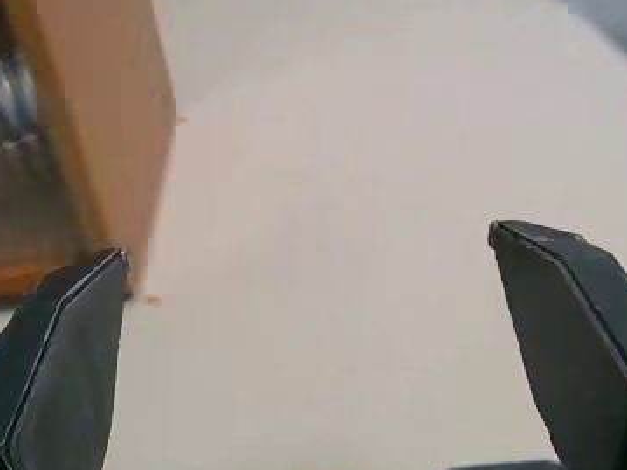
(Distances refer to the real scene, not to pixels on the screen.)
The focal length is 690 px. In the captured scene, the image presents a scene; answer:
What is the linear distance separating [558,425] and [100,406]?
5.7cm

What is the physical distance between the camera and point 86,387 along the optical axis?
0.083 m

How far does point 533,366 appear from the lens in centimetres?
9.6

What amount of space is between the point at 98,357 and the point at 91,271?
1.2 cm

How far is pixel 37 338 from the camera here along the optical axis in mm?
75

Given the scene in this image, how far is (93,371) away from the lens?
0.087m

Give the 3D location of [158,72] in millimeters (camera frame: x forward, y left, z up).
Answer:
(315, 73, 77)

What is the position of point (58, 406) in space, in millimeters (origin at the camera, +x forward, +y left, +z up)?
(73, 28, -19)

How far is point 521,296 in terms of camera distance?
0.331ft

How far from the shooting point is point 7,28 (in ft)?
0.597

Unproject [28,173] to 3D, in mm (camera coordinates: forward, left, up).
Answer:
(209, 91, 20)

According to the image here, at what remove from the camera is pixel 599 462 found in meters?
0.078

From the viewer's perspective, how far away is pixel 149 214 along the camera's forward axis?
270 millimetres

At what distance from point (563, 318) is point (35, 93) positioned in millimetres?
161

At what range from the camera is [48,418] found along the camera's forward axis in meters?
0.071
